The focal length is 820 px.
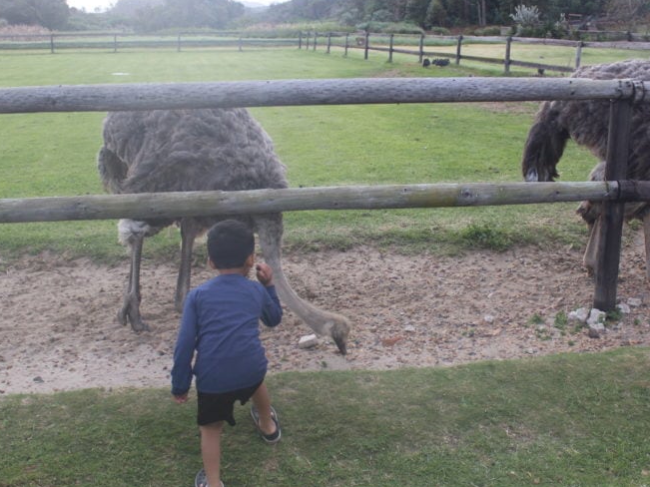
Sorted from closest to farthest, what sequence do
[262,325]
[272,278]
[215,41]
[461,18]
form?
[272,278] < [262,325] < [215,41] < [461,18]

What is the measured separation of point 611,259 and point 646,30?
3961 centimetres

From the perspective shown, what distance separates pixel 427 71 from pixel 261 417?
65.6 ft

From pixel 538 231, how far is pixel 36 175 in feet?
19.0

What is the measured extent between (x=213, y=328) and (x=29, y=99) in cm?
165

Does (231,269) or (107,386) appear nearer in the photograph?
(231,269)

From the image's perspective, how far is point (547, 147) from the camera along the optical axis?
629cm

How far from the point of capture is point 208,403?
10.8ft

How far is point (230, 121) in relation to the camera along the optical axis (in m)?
5.15

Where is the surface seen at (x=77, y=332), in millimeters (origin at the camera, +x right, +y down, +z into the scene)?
(-1561, 564, 5252)

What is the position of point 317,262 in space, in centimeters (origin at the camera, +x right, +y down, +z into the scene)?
(-6, 15, 645)

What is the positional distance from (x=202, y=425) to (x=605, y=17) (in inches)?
1898

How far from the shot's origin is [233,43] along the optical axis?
39.2 metres

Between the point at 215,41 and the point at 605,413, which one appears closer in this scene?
the point at 605,413

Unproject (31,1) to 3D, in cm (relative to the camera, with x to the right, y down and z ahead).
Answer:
(-2204, -1822, 6240)

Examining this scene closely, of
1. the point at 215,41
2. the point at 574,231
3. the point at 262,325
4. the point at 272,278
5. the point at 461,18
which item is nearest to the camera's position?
the point at 272,278

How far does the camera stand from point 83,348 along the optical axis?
4.97m

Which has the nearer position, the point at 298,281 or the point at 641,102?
the point at 641,102

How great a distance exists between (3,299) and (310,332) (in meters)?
2.27

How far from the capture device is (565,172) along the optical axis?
9226 mm

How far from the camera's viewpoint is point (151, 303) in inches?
229

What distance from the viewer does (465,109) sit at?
1522cm

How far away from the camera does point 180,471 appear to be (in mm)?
3502
